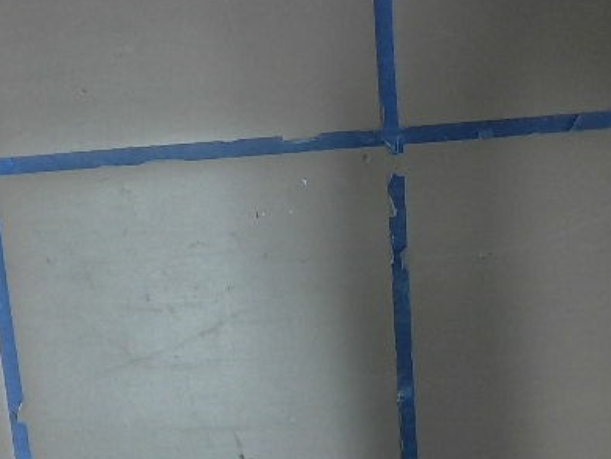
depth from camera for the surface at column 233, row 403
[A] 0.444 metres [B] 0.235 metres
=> A
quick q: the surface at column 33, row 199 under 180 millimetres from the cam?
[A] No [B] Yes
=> A
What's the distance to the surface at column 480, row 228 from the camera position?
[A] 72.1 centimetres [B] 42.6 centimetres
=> B
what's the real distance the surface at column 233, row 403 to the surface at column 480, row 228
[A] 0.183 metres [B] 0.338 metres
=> A
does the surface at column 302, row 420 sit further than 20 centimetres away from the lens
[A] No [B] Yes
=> B
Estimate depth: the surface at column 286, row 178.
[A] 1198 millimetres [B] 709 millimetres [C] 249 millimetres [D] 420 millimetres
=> D
